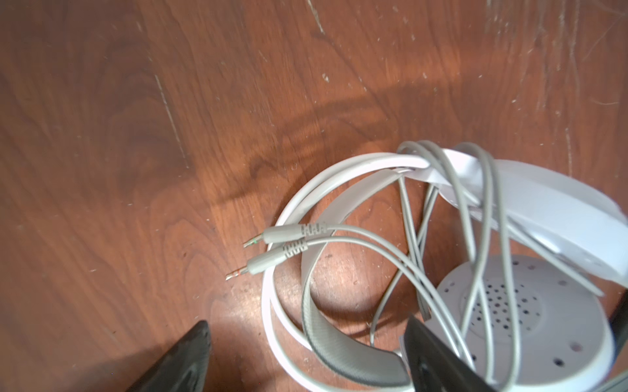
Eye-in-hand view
Q: Estimate how far from the lens the spot at (221, 89) is. A rough figure will do.
A: Looking through the camera, the spot at (221, 89) is about 141 millimeters away.
Q: For the log: distance between the spot at (114, 175) and the spot at (280, 30)? A rough figure will do.
A: A string stretched from the spot at (114, 175) to the spot at (280, 30) would measure 135 millimeters.
Q: From the spot at (318, 52), how far is the spot at (97, 213)? A rough figure will do.
A: The actual distance between the spot at (318, 52) and the spot at (97, 213) is close to 173 millimeters.
Q: Checking: how far is the spot at (114, 175) from my camera right now? A rough figure will do.
A: The range from the camera to the spot at (114, 175) is 138 millimeters.
Q: the depth at the spot at (97, 213)? A rough figure will do.
A: The estimated depth of the spot at (97, 213) from the camera is 140 millimeters.
Q: depth from camera for the spot at (318, 52)
A rough figure will do.
A: The range from the camera to the spot at (318, 52) is 150 millimeters.
Q: Which is at less depth: the spot at (219, 188) or the spot at (480, 99)?
A: Looking at the spot at (219, 188) and the spot at (480, 99), the camera sits closer to the spot at (219, 188).
